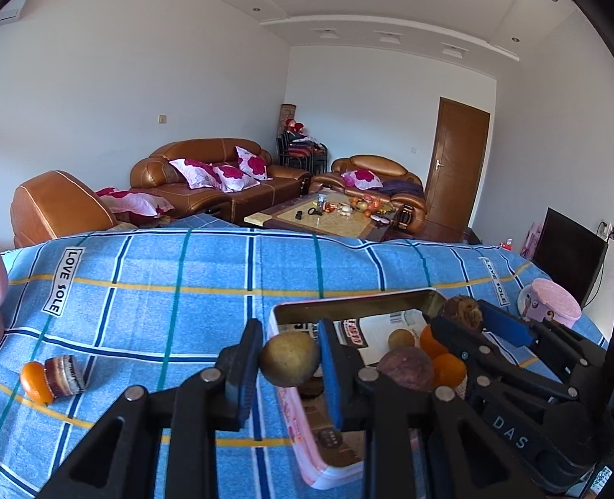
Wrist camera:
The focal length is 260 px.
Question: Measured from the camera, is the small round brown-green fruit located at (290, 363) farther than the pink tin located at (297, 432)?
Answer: Nope.

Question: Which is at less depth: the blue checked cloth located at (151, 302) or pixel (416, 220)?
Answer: The blue checked cloth located at (151, 302) sits closer.

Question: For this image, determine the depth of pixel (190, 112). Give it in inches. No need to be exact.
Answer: I'd estimate 93 in.

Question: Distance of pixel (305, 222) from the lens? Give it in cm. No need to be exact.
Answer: Approximately 155 cm.

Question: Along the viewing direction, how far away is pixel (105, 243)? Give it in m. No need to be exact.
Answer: 0.25 m or so.

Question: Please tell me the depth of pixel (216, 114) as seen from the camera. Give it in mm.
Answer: Somewhere near 2742 mm.

